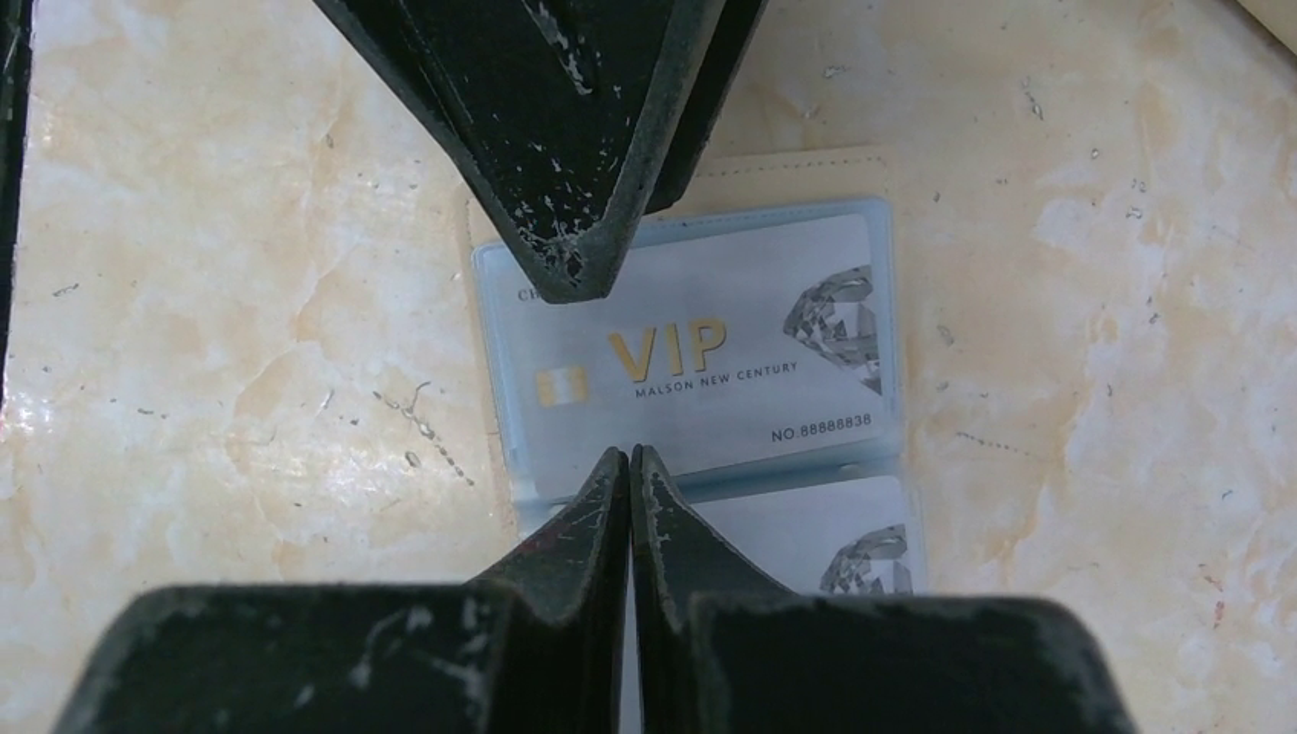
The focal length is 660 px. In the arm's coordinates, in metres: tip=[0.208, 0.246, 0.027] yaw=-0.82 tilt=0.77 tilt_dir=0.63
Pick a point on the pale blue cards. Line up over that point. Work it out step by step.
Pale blue cards: pixel (719, 344)
Where the gripper would land: (625, 447)
Error right in the image: about 0.021 m
Error up in the image: about 0.027 m
Image right, in the arm's axes = (cos(yaw), sin(yaw)) = (cos(-0.82), sin(-0.82)) = (0.682, -0.731)
Image up, in the arm's axes = (-sin(yaw), cos(yaw)) = (0.731, 0.682)
Move = error right * image right + error up * image up = 0.021 * (0.682, -0.731) + 0.027 * (0.731, 0.682) = (0.034, 0.003) m
Goal = tip + move = (0.208, 0.246) + (0.034, 0.003) = (0.242, 0.249) m
Length of the move = sqrt(0.034^2 + 0.003^2) = 0.034 m
Lined up before moving (within 0.02 m)? 0.034 >= 0.02, so no
